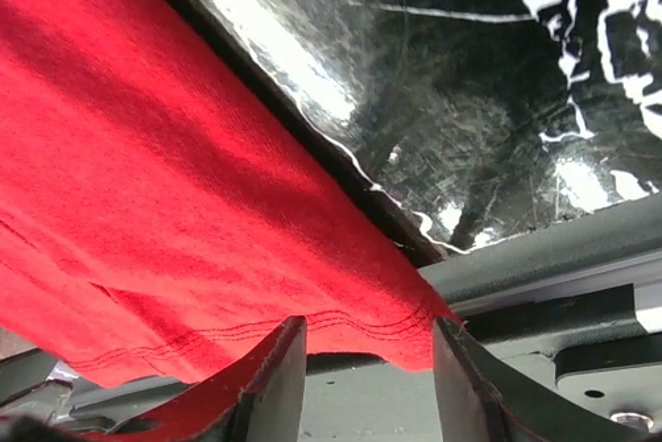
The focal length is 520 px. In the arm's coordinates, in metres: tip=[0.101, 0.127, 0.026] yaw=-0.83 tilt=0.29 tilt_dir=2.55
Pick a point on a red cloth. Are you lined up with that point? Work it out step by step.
Red cloth: pixel (139, 221)
Spot straight below the gripper: (373, 316)
Error right in the picture ≈ -0.078 m
Error up in the picture ≈ 0.011 m
Picture right, in the arm's axes = (cos(yaw), sin(yaw)) = (cos(-0.83), sin(-0.83)) = (0.675, -0.738)
Picture up, in the arm's axes = (-sin(yaw), cos(yaw)) = (0.738, 0.675)
Move = error right * picture right + error up * picture up = -0.078 * (0.675, -0.738) + 0.011 * (0.738, 0.675) = (-0.045, 0.065) m
Goal = tip + move = (0.101, 0.127) + (-0.045, 0.065) = (0.056, 0.192) m
Distance to move = sqrt((-0.045)^2 + 0.065^2) = 0.079 m
Lined up (within 0.02 m)? 0.079 >= 0.02, so no
